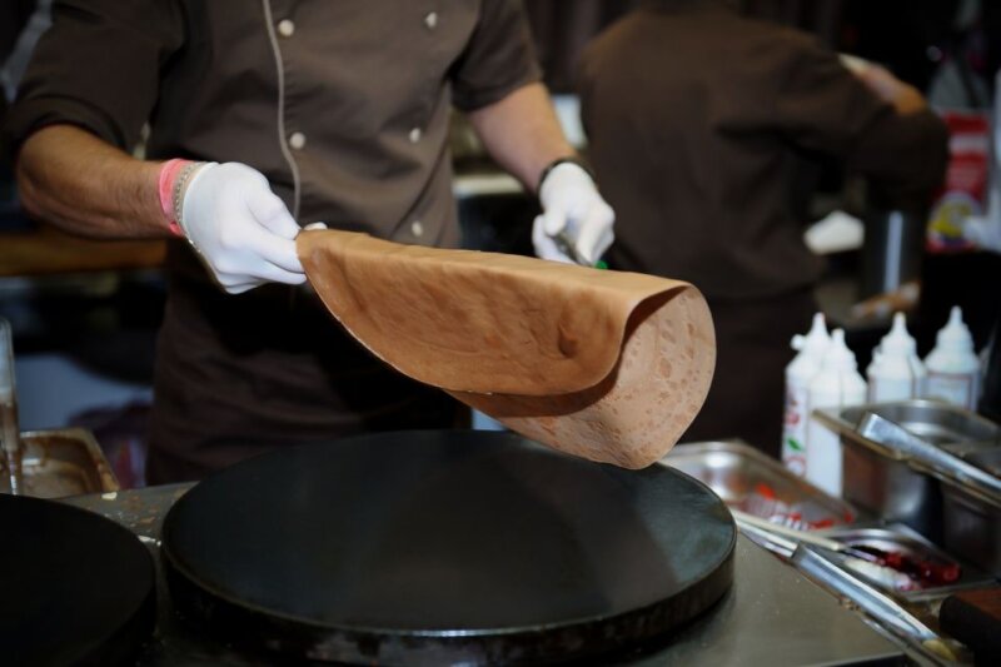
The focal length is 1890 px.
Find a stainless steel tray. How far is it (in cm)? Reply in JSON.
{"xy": [758, 486], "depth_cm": 180.0}
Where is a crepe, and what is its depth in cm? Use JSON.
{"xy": [529, 339], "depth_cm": 134.7}
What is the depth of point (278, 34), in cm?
184.3
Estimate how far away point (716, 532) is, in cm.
135.7
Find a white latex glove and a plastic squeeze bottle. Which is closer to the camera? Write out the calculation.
White latex glove: at (240, 228), depth: about 155.4 cm
Plastic squeeze bottle: at (831, 396), depth: about 186.4 cm
Comparison: 155.4 < 186.4
Closer: white latex glove
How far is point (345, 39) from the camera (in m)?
1.89
